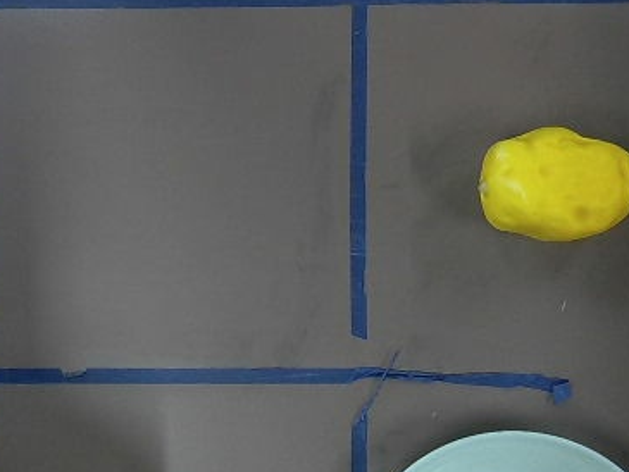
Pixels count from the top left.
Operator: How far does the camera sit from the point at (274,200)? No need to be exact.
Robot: 20 inches
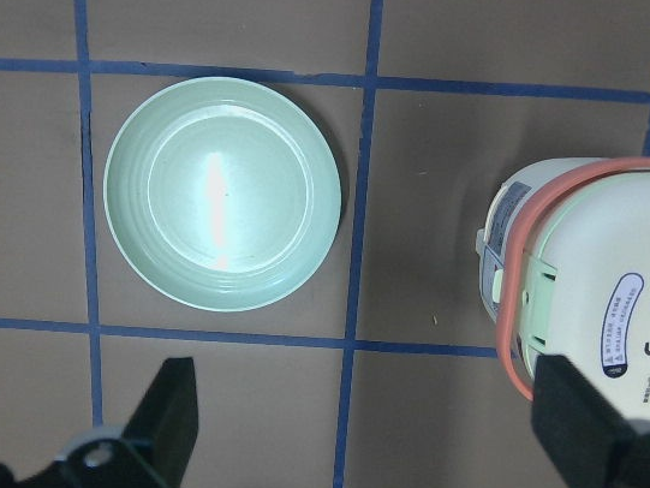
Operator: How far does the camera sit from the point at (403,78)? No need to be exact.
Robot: 19 inches
